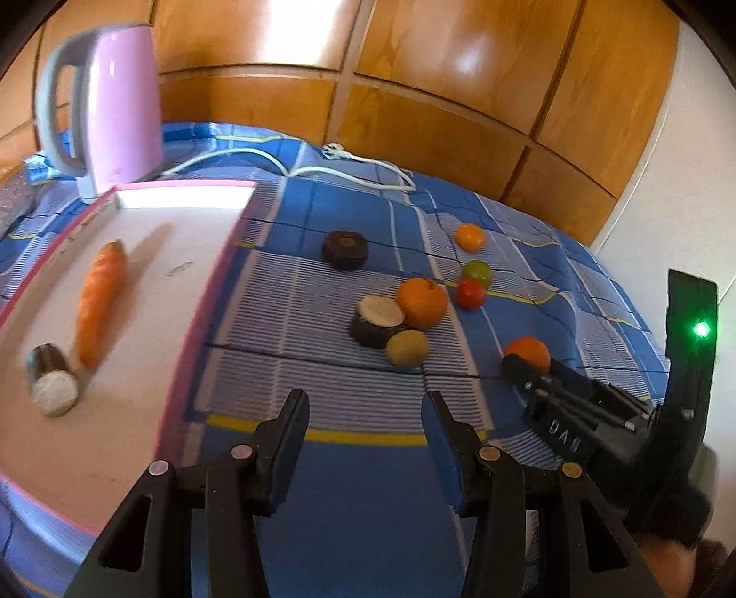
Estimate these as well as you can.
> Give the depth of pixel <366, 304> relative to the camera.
About 0.183 m
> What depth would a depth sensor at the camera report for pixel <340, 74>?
About 0.375 m
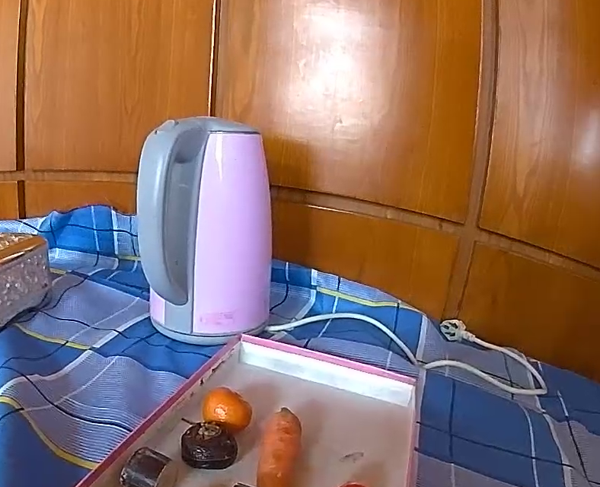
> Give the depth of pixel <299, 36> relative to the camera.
About 0.638 m
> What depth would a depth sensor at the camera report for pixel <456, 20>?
About 0.592 m
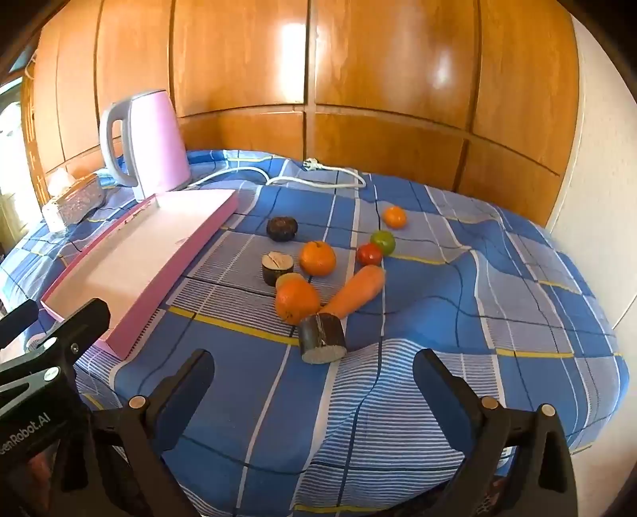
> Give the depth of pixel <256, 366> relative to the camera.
About 0.176 m
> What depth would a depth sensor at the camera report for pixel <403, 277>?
About 0.271 m
